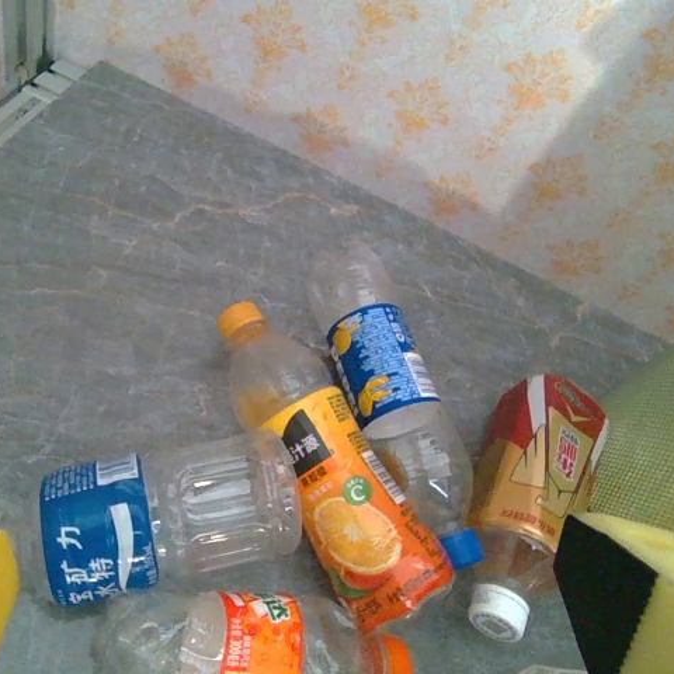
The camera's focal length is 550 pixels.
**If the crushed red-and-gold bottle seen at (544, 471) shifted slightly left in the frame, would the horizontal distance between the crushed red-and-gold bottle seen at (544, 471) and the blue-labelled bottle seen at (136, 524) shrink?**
Yes

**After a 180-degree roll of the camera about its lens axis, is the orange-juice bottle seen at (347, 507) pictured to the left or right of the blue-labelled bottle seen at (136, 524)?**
Left

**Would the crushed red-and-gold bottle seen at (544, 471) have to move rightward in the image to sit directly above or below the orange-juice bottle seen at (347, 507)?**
No

